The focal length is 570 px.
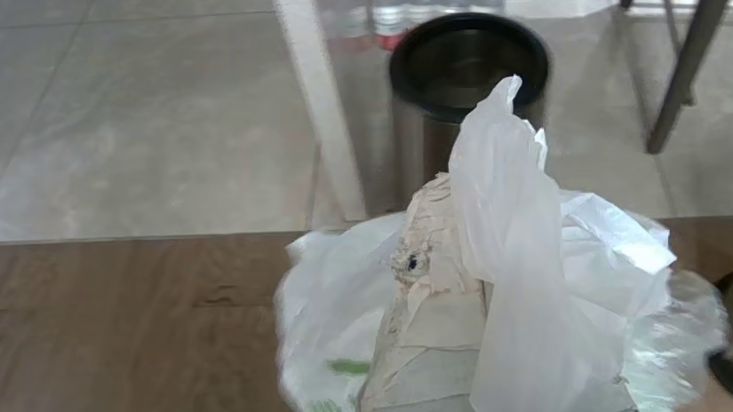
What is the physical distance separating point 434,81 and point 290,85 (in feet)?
1.538

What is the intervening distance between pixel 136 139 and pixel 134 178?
0.101 meters

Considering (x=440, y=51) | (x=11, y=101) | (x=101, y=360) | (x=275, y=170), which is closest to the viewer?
(x=440, y=51)

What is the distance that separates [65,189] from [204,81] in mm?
344

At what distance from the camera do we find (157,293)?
3.123 feet

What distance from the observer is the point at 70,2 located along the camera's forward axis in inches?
58.23

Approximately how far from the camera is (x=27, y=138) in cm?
120.6

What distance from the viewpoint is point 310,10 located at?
25.45 inches

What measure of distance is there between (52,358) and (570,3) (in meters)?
1.215

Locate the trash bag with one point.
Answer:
(565, 275)

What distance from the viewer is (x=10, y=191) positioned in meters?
1.128

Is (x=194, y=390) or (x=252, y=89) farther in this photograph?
(x=252, y=89)

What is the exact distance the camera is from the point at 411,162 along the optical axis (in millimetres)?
770

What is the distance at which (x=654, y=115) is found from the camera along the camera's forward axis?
1033 mm

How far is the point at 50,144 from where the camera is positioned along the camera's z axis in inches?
46.87

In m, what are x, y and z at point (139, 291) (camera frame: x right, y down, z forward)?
(-0.365, 0.140, 0.957)

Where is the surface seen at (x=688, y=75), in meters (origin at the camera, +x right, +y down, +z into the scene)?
(0.492, -0.200, 0.832)

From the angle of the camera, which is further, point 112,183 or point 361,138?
point 112,183
